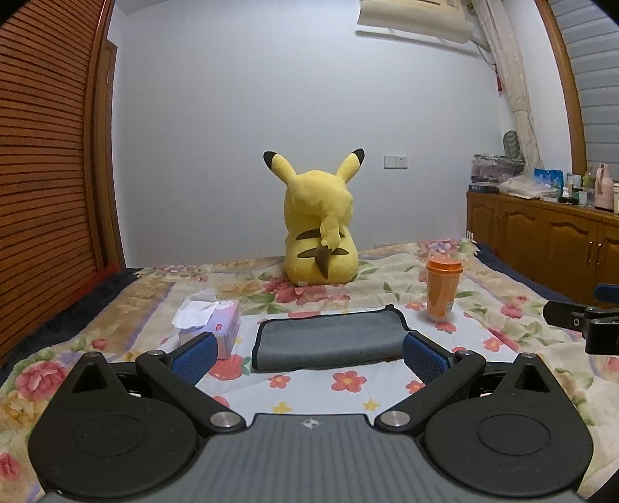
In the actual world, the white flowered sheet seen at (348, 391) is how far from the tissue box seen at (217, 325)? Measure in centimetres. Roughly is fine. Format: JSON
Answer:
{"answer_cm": 26}
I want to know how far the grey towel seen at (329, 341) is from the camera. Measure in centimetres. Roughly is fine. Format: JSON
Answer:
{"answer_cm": 51}
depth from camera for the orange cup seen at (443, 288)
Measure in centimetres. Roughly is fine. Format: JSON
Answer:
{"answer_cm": 55}
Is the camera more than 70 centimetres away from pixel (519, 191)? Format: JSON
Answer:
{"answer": true}
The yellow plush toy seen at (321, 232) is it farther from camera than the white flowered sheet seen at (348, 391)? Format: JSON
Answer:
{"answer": true}
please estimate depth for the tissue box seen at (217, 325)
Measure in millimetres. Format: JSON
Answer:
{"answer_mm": 491}
